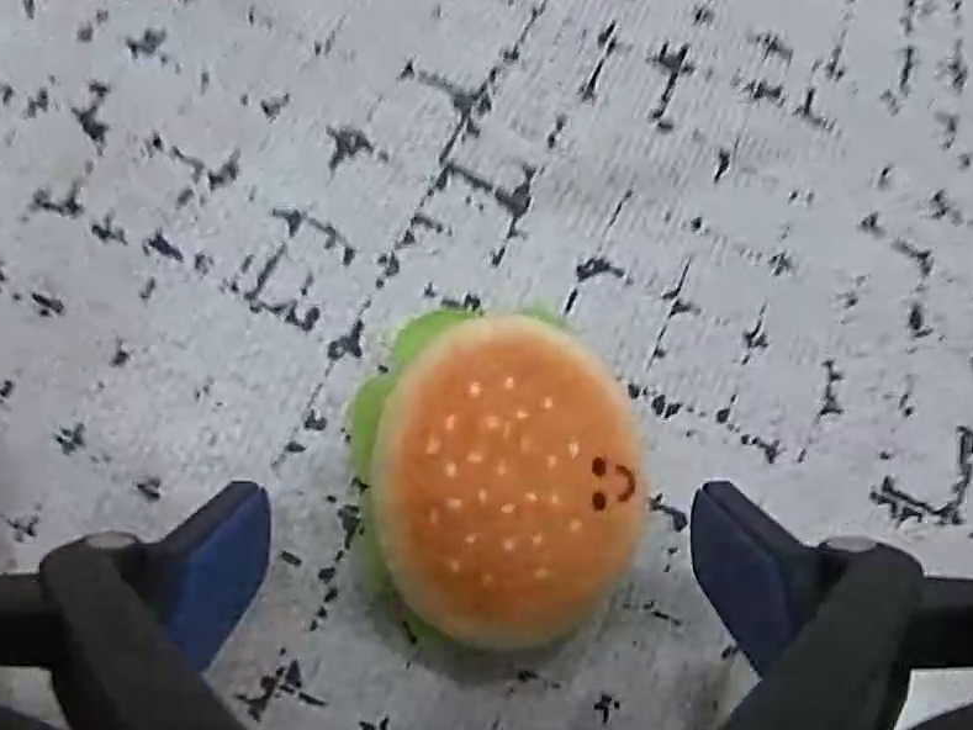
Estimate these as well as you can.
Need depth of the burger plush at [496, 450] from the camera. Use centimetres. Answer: 15.3 cm or so.
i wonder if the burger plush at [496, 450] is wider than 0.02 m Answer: Yes.
